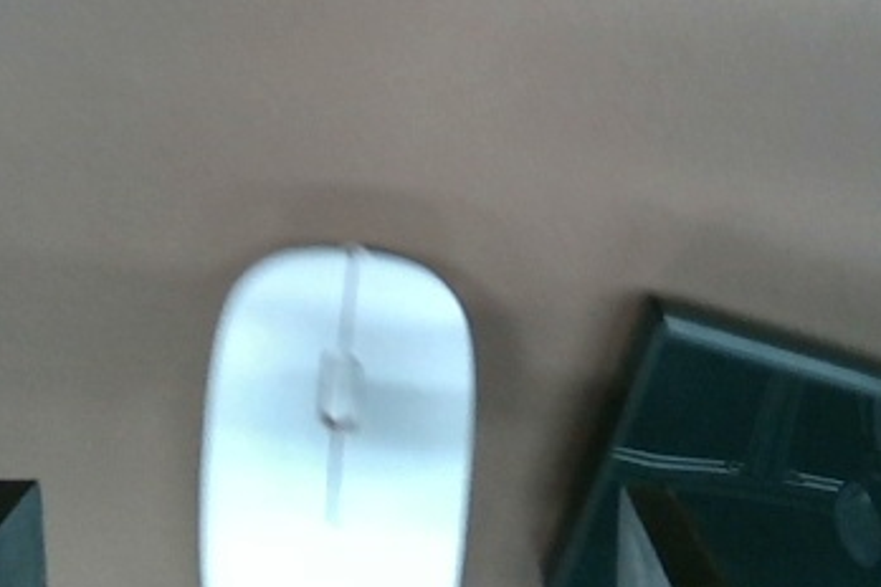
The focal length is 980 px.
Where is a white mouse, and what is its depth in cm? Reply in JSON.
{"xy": [337, 459], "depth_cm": 20.6}
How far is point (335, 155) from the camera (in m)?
0.213
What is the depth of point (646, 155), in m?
0.207
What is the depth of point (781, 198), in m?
0.207
